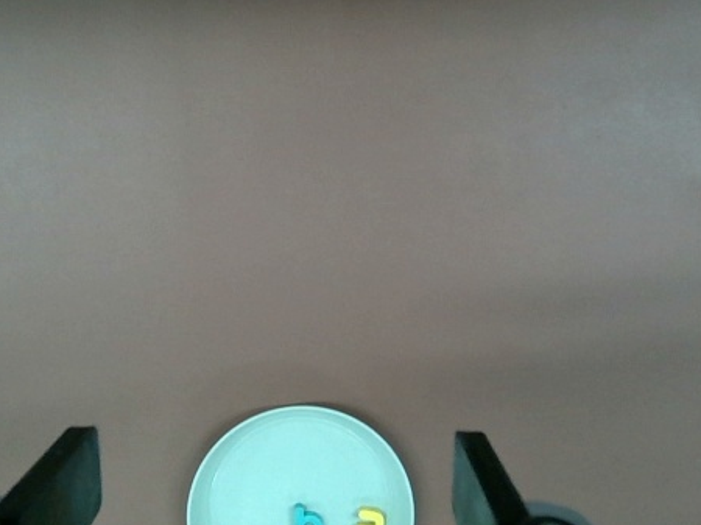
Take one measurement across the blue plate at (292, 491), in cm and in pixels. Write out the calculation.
Actual size: about 19.9 cm
Opposite edges: (189, 500), (412, 500)
Size in pixels = 412 - 189 = 223 px
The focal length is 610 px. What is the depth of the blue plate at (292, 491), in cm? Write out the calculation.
Depth = focal length * actual size / size in pixels = 610 * 19.9 / 223 = 54.4 cm
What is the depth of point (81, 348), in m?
0.536
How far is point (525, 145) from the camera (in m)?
0.543
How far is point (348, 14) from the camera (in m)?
0.535
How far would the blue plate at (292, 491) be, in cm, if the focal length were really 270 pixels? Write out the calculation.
Depth = focal length * actual size / size in pixels = 270 * 19.9 / 223 = 24.1 cm
